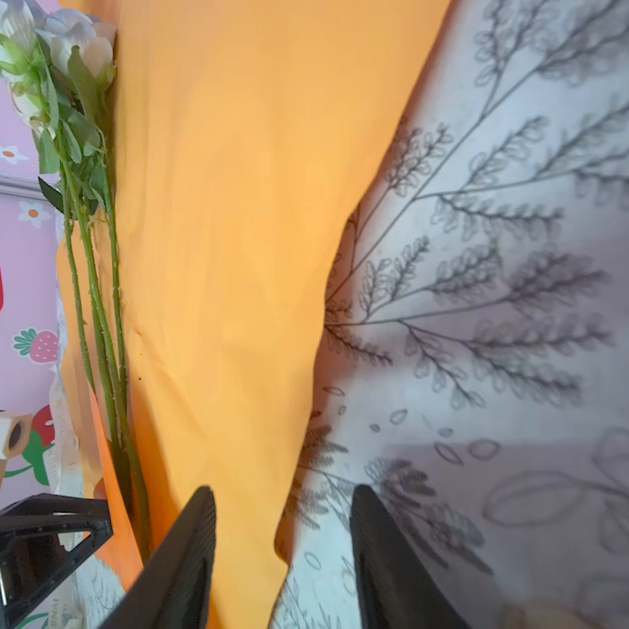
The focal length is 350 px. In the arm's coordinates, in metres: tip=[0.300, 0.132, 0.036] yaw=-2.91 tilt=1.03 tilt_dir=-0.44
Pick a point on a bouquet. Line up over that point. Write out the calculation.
Bouquet: at (49, 53)
Where the gripper would land: (342, 485)
Gap right in the image ~ -0.236 m
Gap up in the image ~ 0.252 m
Image right, in the arm's axes = (cos(yaw), sin(yaw)) = (cos(-2.91), sin(-2.91)) = (-0.973, -0.230)
Image up, in the arm's axes = (-sin(yaw), cos(yaw)) = (0.230, -0.973)
Move = gap right * image right + gap up * image up = -0.236 * (-0.973, -0.230) + 0.252 * (0.230, -0.973) = (0.288, -0.191) m
Goal = tip + move = (0.300, 0.132) + (0.288, -0.191) = (0.588, -0.059) m
Distance to move = sqrt(0.288**2 + (-0.191)**2) = 0.346 m
Already lined up (within 0.02 m)? 0.346 >= 0.02, so no
